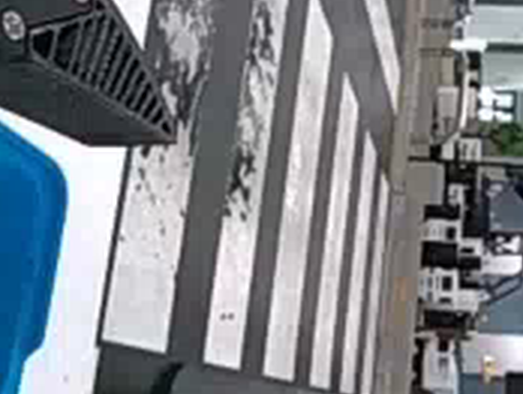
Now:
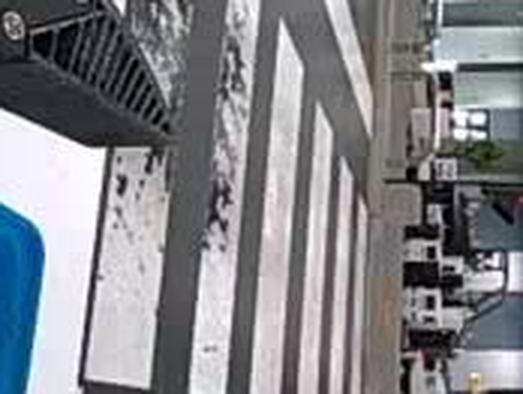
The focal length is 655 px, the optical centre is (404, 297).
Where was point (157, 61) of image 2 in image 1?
[186, 23]
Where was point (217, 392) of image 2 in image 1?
[232, 361]
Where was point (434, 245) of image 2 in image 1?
[454, 225]
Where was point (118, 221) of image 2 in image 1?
[141, 182]
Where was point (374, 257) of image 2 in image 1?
[393, 234]
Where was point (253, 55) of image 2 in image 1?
[283, 22]
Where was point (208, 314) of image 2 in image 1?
[227, 281]
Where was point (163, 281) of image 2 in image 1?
[183, 245]
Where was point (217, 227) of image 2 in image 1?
[239, 194]
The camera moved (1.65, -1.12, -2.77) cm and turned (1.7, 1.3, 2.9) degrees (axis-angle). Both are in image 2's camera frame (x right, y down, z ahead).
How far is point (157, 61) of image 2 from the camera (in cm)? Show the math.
In image 1: (186, 23)
Lens distortion: small
Without the rotation = (186, 23) rotated by (-1.7, -1.3, -2.9) degrees = (159, 55)
Disparity in y = 55 − 61 = -6 px, too small to triangulate
Depth by eye ≈ 230.4 cm
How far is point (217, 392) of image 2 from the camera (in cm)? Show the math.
In image 1: (232, 361)
Lens distortion: small
Without the rotation = (232, 361) rotated by (-1.7, -1.3, -2.9) degrees = (219, 390)
Disparity in x = 219 − 217 = 2 px, too small to triangulate
Depth by eye ≈ 290.5 cm
